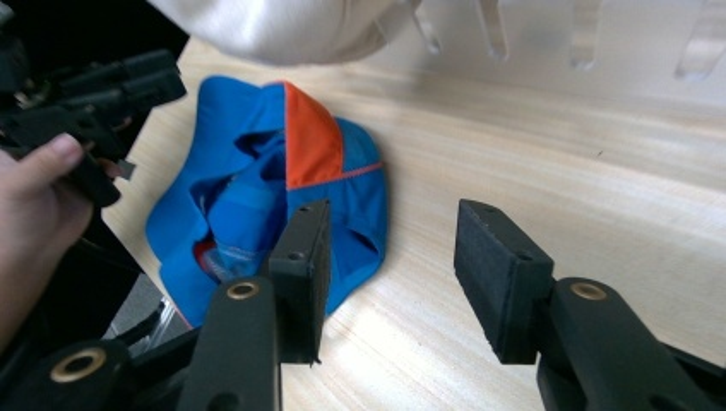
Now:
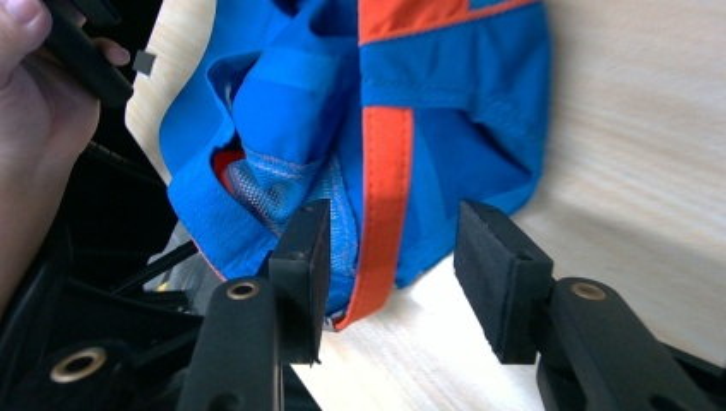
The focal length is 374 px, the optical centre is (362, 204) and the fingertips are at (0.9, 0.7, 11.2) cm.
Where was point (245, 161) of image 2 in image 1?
[216, 250]
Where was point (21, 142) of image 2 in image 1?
[34, 237]
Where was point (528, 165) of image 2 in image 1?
[377, 249]
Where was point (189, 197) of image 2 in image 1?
[175, 275]
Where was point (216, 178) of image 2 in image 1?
[196, 262]
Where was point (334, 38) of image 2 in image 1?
[274, 181]
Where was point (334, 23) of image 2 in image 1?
[275, 171]
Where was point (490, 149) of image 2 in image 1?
[358, 241]
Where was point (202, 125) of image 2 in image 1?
[183, 224]
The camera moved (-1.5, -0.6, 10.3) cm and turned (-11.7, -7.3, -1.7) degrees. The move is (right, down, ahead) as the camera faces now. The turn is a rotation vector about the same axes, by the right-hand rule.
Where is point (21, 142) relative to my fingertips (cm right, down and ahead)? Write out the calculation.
Same point in image 1: (34, 237)
Lens distortion: small
Without the rotation = (34, 237) rotated by (11.7, 7.3, 1.7) degrees = (109, 153)
Disparity in x = 109 - 21 = 88 px
Pixels from centre = 109 - 362 = -253 px
Depth = (focal length × move right - pixels from centre × move ahead) / disparity = (374 × (-1.5) - (-253) × 10.3) / 88 = (-561 - (-2605.9)) / 88 = 2044.9 / 88 = 23.2 cm
Right of the camera ≈ -21.4 cm
Down from the camera ≈ -3.9 cm
From the fingertips = (right, down, depth) - fingertips = (-21.4, -3.9, 23.2) - (0.9, 0.7, 11.2) = (-22.3, -4.6, 12.0) cm
Between the fingers? no
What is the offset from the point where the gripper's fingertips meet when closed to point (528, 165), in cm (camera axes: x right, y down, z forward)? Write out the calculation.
Same point in image 1: (377, 249)
Lens distortion: small
Without the rotation = (377, 249) rotated by (11.7, 7.3, 1.7) degrees = (425, 173)
Disparity in x = 425 - 528 = -103 px
Pixels from centre = 425 - 362 = 63 px
Depth = (focal length × move right - pixels from centre × move ahead) / disparity = (374 × (-1.5) - 63 × 10.3) / (-103) = (-561 - 648.9) / (-103) = -1209.9 / (-103) = 11.7 cm
Right of the camera = (x - centre x) × depth / focal length = (528 - 362) × 11.7 / 374 = 5.2 cm
Down from the camera = (y - centre y) × depth / focal length = (165 - 204) × 11.7 / 374 = -1.2 cm
From the fingertips = (right, down, depth) - fingertips = (5.2, -1.2, 11.7) - (0.9, 0.7, 11.2) = (4.3, -1.9, 0.5) cm
Between the fingers? maybe
